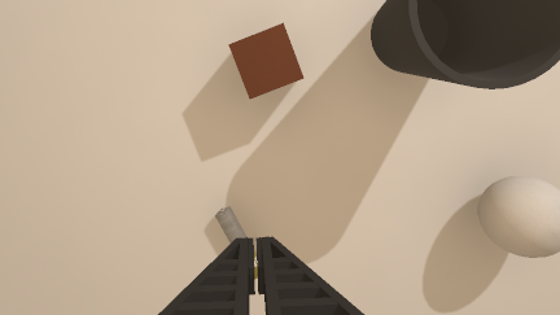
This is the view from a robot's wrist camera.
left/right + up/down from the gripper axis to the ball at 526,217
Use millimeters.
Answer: right by 135, then up by 0
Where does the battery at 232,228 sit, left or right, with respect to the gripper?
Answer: left
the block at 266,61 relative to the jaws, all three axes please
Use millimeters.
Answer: right by 6, then up by 77, then forward by 47
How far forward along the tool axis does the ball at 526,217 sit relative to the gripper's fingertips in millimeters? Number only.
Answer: 36
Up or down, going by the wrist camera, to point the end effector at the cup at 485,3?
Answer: up
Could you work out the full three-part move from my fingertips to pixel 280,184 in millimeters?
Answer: right by 16, then up by 6, then forward by 77
